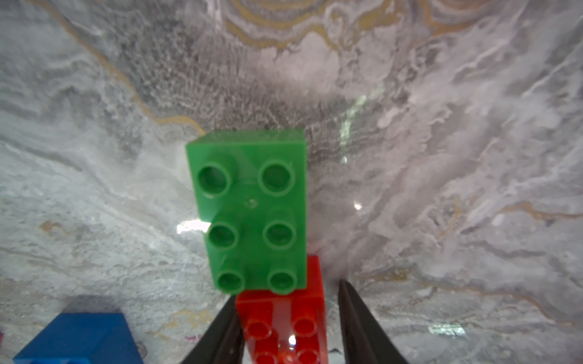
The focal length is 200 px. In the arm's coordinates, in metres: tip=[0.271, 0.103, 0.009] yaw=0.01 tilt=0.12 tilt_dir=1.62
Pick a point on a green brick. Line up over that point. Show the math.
Green brick: at (249, 205)
Going straight down, the gripper lands at: (293, 294)
Error right in the picture ≈ -0.012 m
Error up in the picture ≈ 0.054 m
Picture right, in the arm's axes = (cos(yaw), sin(yaw)) = (cos(0.01), sin(0.01)) = (1.000, 0.010)
Picture up, in the arm's axes = (-sin(yaw), cos(yaw)) = (-0.010, 1.000)
Move = error right · picture right + error up · picture up = -0.012 · (1.000, 0.010) + 0.054 · (-0.010, 1.000) = (-0.013, 0.054) m
Target = tip + move = (0.271, 0.103) + (-0.013, 0.054) = (0.258, 0.157) m
Length of the move = √((-0.013)² + 0.054²) = 0.056 m
Lined up before the move (within 0.02 m)? 0.056 ≥ 0.02, so no
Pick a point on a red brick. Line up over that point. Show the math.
Red brick: at (284, 327)
Going straight down, the gripper lands at: (293, 294)
Error right in the picture ≈ -0.003 m
Error up in the picture ≈ 0.006 m (measured in the arm's xy plane; from this camera angle, the point appears below the landing spot)
Picture right, in the arm's axes = (cos(yaw), sin(yaw)) = (cos(0.01), sin(0.01)) = (1.000, 0.010)
Picture up, in the arm's axes = (-sin(yaw), cos(yaw)) = (-0.010, 1.000)
Move = error right · picture right + error up · picture up = -0.003 · (1.000, 0.010) + 0.006 · (-0.010, 1.000) = (-0.003, 0.006) m
Target = tip + move = (0.271, 0.103) + (-0.003, 0.006) = (0.268, 0.109) m
Length of the move = √((-0.003)² + 0.006²) = 0.007 m
Lined up before the move (within 0.02 m)? 0.007 < 0.02, so yes
